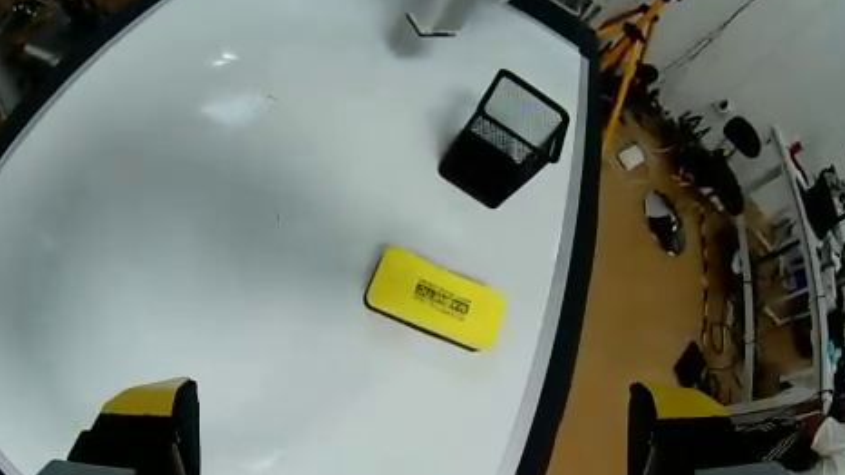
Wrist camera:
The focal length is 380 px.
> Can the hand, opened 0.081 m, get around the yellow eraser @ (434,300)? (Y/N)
Y
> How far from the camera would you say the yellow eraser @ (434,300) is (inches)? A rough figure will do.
Roughly 11 in from the viewpoint.
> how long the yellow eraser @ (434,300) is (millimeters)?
My estimate is 108 mm.
